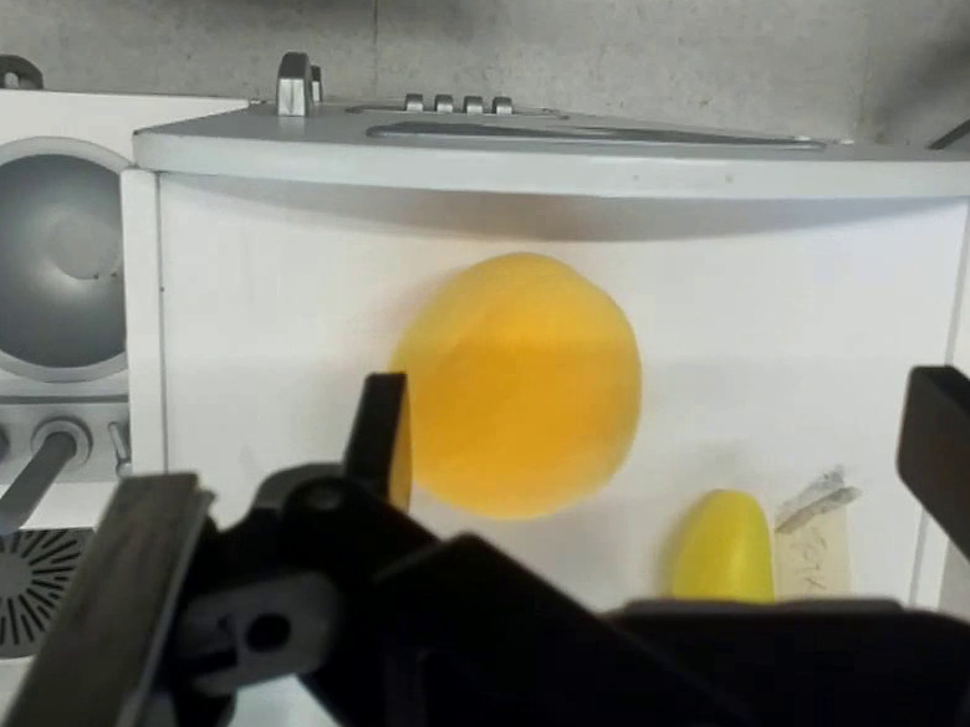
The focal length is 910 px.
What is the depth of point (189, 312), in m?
0.249
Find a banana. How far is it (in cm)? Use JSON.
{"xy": [721, 548], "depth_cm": 27.4}
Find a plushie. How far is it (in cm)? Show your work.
Location: (515, 392)
Opposite edges: (494, 257), (547, 515)
Size in pixels = √((547 − 494)² + (515 − 257)²) = 263 px
True size ≈ 6.6 cm
Depth = focal length × true size ÷ size in pixels = 910 × 6.6 ÷ 263 = 22.8 cm
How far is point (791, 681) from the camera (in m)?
0.086
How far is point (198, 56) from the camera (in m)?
0.996
